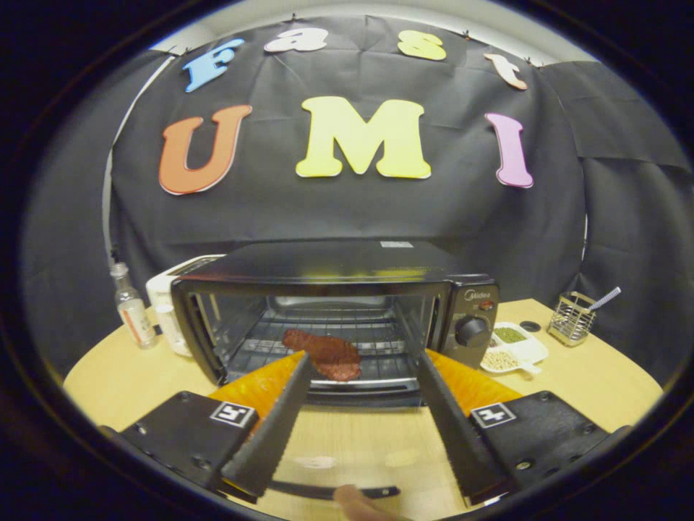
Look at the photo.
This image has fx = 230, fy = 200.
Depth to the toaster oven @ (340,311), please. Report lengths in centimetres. 42.3 centimetres
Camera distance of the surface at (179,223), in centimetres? 51.5 centimetres
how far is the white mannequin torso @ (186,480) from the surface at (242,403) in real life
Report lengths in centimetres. white mannequin torso not found
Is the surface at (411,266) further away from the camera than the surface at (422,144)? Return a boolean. false
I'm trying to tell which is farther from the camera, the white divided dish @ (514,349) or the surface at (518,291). the surface at (518,291)
